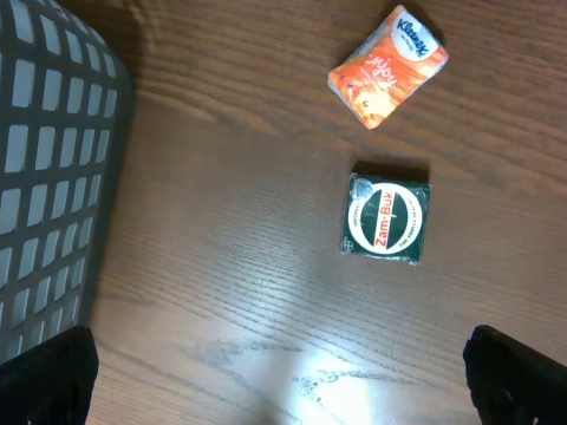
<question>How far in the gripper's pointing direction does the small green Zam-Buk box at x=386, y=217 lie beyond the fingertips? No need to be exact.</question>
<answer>19 cm</answer>
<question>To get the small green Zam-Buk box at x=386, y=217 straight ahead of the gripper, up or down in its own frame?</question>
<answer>down</answer>
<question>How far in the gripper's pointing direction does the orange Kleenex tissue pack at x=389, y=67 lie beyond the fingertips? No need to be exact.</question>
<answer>22 cm</answer>
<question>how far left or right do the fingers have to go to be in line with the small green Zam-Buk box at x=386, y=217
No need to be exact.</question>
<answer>8 cm to the right</answer>
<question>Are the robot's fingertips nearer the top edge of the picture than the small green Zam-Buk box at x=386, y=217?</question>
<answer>no</answer>
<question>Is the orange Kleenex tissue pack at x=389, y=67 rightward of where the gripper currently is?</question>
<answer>yes</answer>
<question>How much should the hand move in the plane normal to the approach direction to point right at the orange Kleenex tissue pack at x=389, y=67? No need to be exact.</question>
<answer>8 cm to the right, then 5 cm up</answer>
